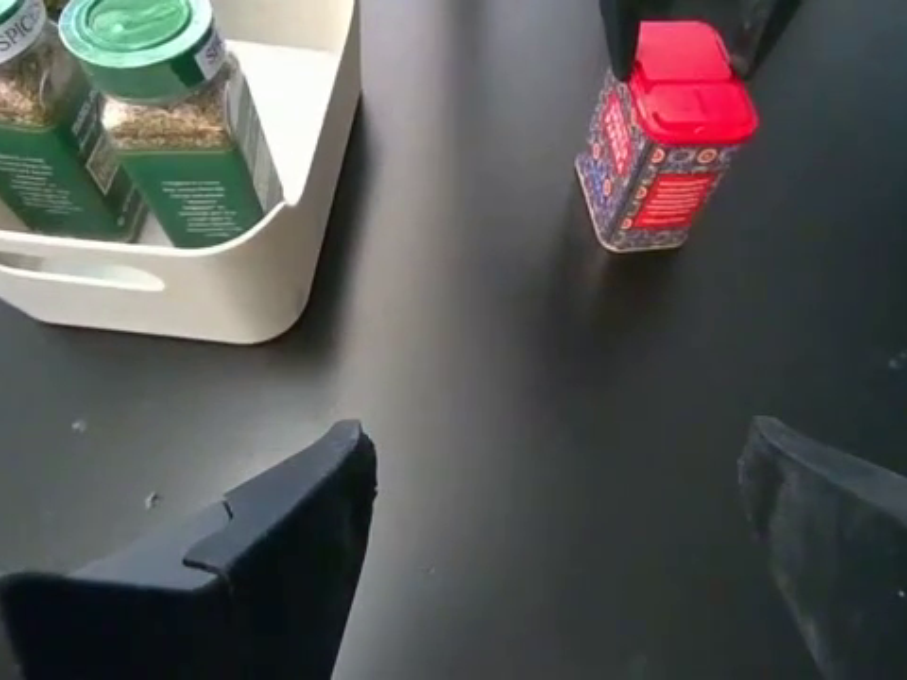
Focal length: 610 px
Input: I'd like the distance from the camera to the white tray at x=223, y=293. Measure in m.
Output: 0.217
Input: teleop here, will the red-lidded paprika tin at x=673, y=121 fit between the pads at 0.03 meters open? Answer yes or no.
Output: No.
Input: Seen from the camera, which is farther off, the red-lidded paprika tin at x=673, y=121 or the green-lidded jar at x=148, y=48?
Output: red-lidded paprika tin
